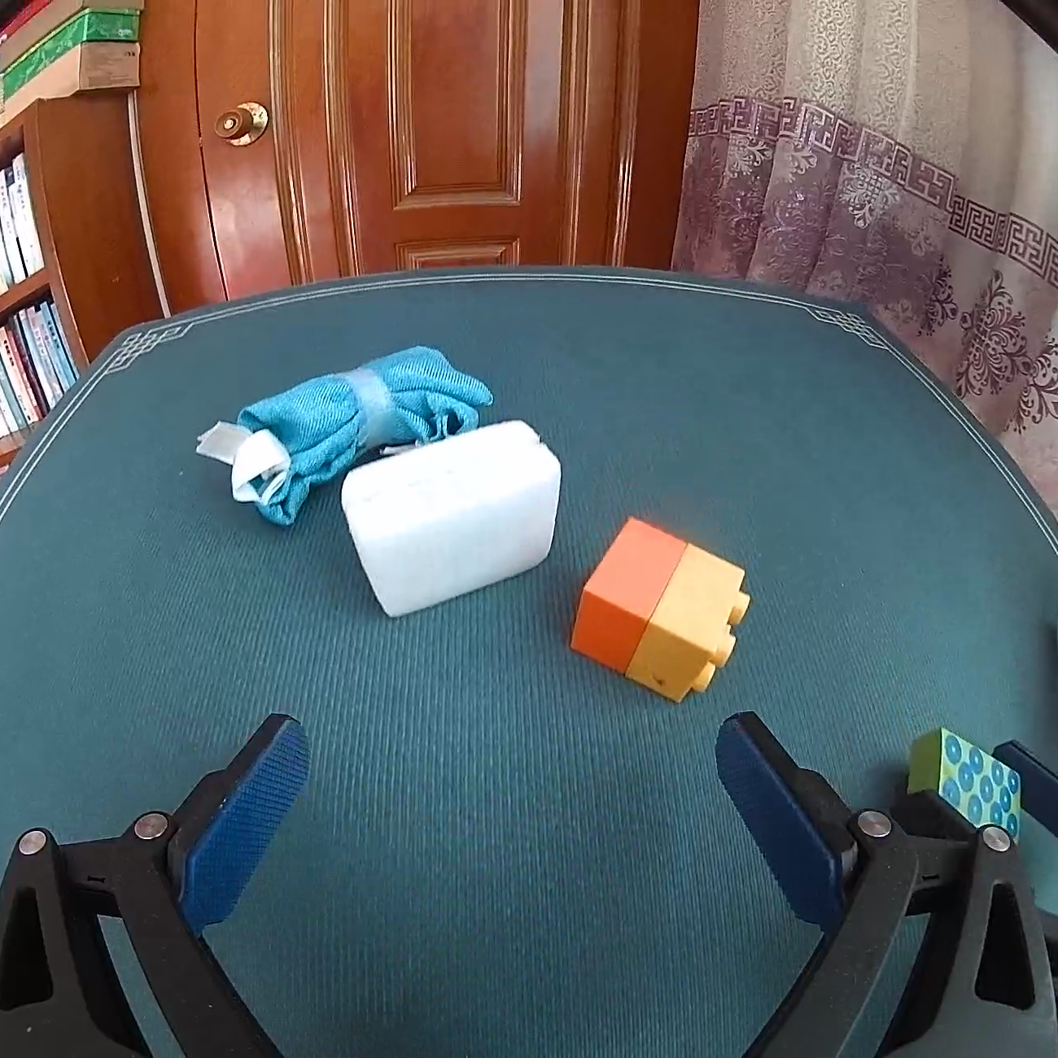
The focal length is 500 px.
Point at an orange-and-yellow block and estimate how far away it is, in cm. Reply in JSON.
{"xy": [658, 615], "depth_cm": 12.3}
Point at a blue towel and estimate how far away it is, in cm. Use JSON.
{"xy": [400, 398], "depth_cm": 17.9}
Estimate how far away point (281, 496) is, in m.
0.163
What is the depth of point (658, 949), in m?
0.097
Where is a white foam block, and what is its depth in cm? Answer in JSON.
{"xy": [455, 516], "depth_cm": 13.4}
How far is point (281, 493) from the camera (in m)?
0.163
